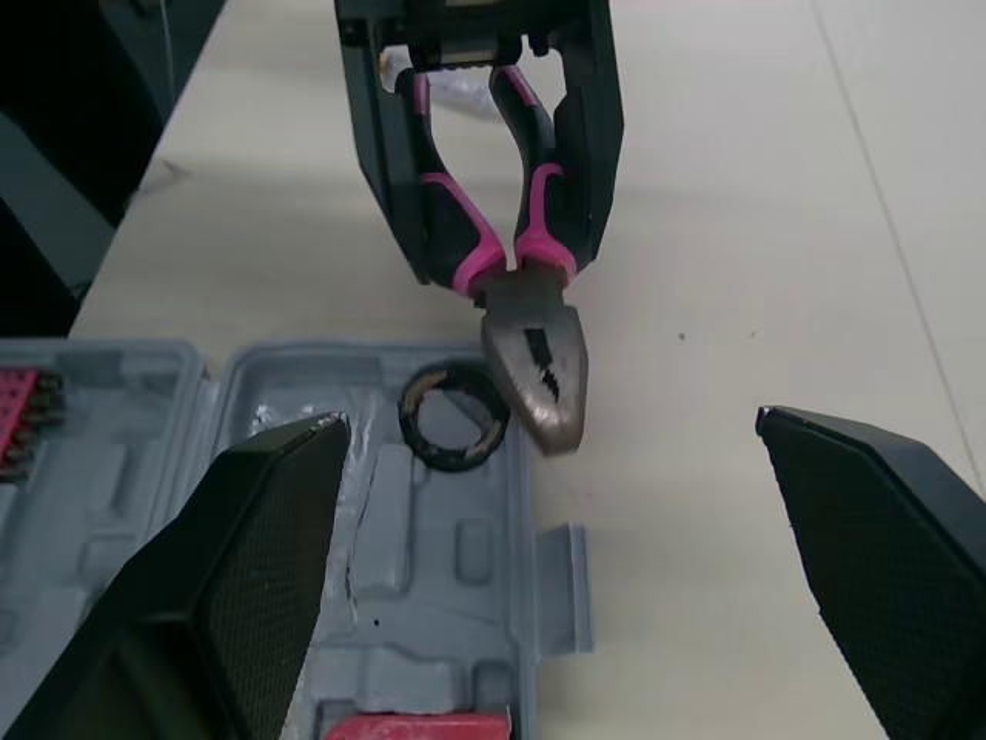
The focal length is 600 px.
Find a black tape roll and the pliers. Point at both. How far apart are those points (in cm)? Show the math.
Black tape roll: pixel (467, 378), depth: about 25.0 cm
Pliers: pixel (532, 332), depth: about 16.2 cm
Difference in the image plane: about 2.5 cm
Depth difference = 25.0 - 16.2 = 8.8 cm
Distance = sqrt(difference in the image plane^2 + depth difference^2) = sqrt(2.5^2 + 8.8^2) = 9.1 cm
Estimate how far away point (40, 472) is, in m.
0.226
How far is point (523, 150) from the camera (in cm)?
20.4
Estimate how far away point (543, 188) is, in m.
0.186
